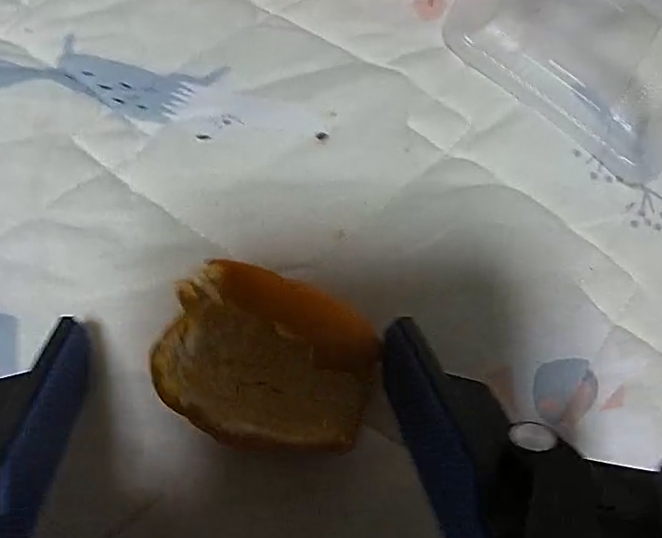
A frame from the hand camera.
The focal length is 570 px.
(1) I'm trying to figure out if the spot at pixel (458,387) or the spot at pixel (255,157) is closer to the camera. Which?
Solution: the spot at pixel (458,387)
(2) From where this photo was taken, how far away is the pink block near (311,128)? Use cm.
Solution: I can't see the pink block here.
